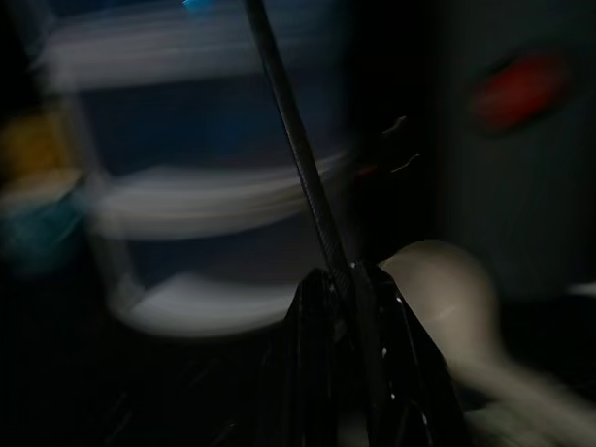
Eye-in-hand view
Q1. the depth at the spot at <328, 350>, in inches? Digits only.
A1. 3.0

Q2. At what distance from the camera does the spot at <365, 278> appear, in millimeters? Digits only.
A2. 94

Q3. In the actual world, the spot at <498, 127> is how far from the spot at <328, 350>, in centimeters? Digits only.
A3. 25.2

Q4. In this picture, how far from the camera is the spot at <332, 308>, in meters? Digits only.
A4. 0.089

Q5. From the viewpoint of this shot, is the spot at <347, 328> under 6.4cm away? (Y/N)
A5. N

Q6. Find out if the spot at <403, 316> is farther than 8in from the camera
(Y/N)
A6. N

